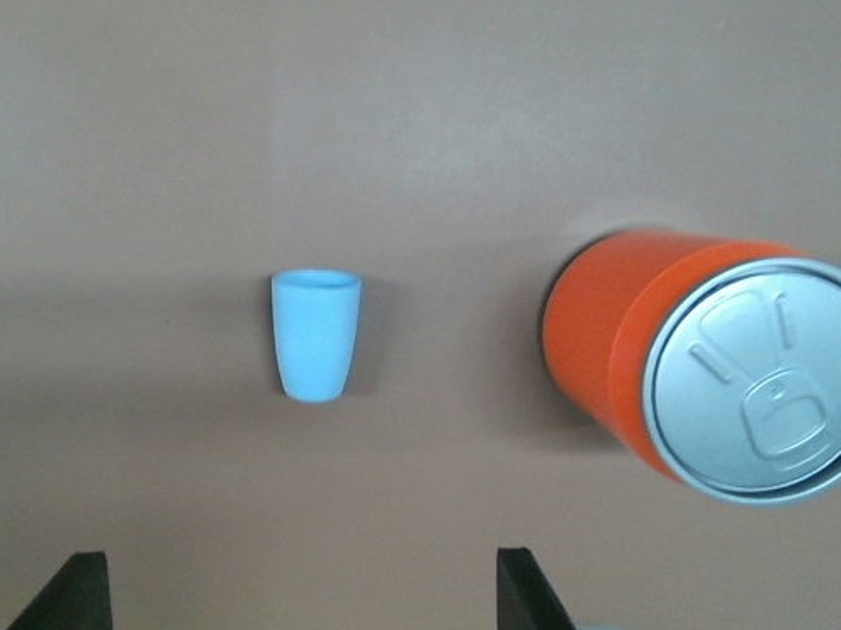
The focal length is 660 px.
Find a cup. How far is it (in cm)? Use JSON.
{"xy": [315, 301], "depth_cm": 54.9}
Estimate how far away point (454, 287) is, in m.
0.611
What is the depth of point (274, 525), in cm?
66.0
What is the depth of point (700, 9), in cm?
56.1
